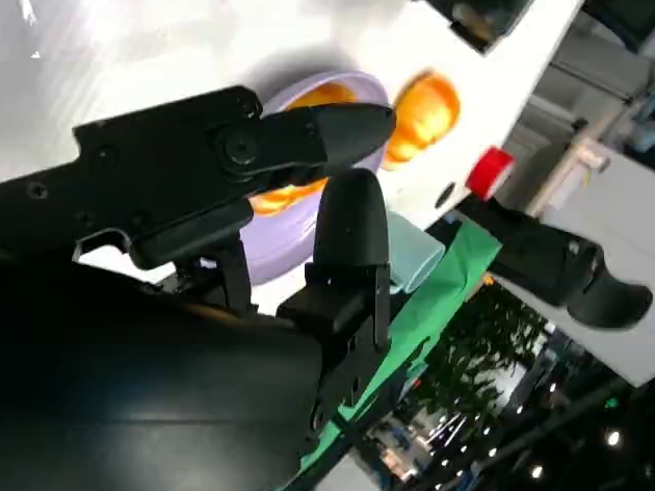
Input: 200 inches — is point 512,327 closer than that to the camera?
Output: Yes
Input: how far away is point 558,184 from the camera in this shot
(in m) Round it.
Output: 1.74 meters
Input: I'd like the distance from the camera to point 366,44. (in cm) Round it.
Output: 31 centimeters
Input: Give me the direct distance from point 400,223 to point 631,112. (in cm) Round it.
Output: 188 centimeters
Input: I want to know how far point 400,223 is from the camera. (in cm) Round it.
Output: 53 centimeters
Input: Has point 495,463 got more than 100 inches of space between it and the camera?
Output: Yes
